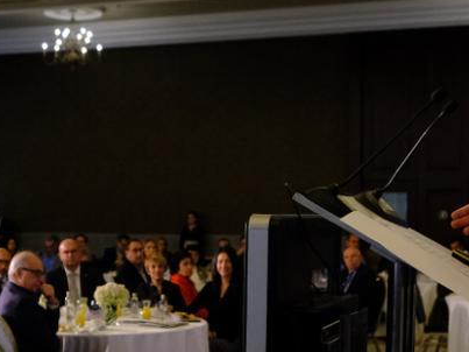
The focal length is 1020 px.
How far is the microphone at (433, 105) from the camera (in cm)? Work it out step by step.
Opposite edges: (337, 190), (444, 89)
Real span across the line of sight ~ 29.3 cm
Span in pixels = sqrt((444 - 337)**2 + (190 - 89)**2) = 147 px
Distance from the camera = focal length * real span / span in pixels = 1020 * 29.3 / 147 = 203.3 cm
